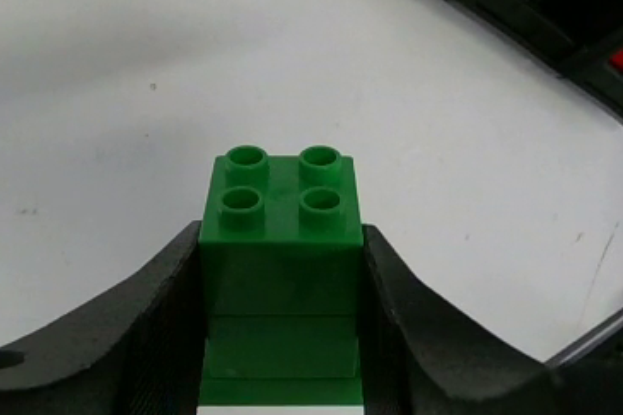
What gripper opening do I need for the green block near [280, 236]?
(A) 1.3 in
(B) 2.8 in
A
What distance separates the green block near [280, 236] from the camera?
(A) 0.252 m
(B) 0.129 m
B
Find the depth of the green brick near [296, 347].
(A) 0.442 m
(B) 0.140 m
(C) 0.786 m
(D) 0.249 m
B
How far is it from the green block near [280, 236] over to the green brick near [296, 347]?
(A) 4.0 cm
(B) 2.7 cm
B
